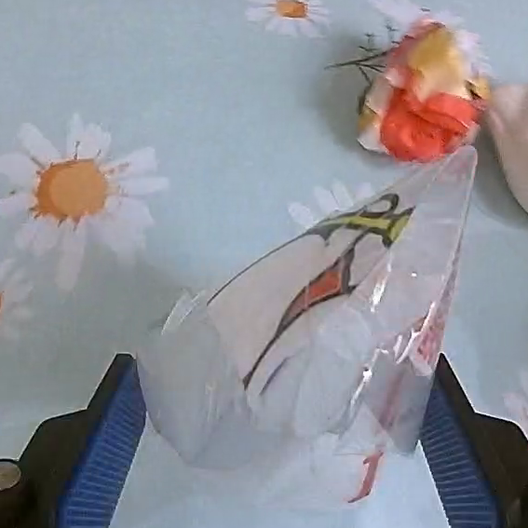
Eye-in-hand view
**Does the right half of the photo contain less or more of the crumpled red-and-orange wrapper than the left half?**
More

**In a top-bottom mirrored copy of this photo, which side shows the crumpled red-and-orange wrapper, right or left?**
Right

